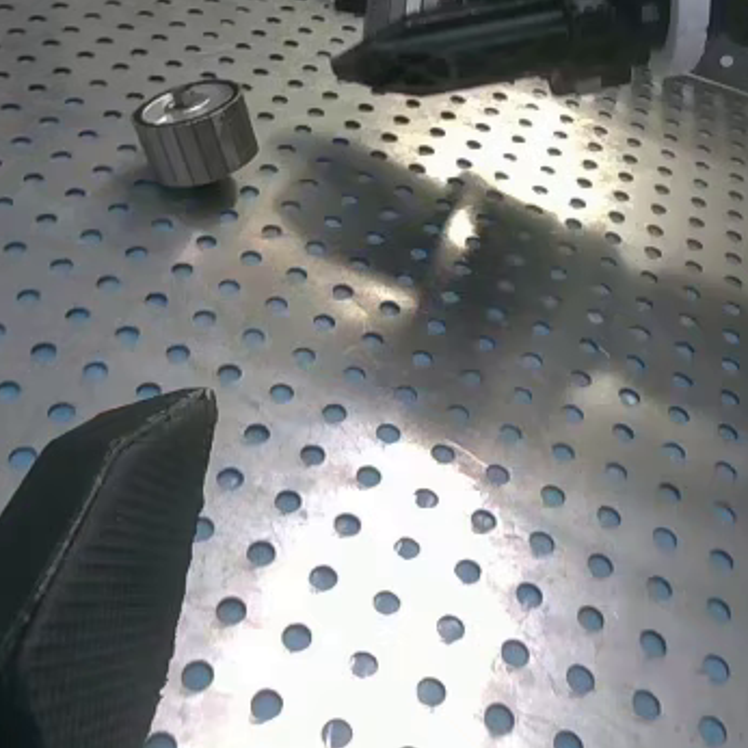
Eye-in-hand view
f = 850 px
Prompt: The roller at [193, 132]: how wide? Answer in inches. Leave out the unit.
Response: 1.4

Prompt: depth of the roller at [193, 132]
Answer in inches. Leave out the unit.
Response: 10.2

